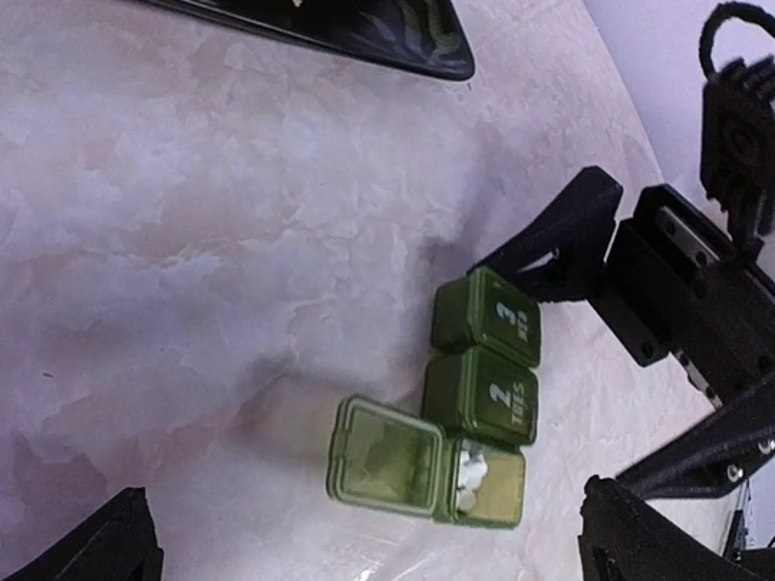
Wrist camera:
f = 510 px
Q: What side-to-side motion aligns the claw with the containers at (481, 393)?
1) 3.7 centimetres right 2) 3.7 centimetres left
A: 1
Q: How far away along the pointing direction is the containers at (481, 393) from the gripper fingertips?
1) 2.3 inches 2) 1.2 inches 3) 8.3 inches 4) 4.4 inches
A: 1
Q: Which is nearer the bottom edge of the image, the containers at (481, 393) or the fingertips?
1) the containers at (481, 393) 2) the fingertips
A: 2
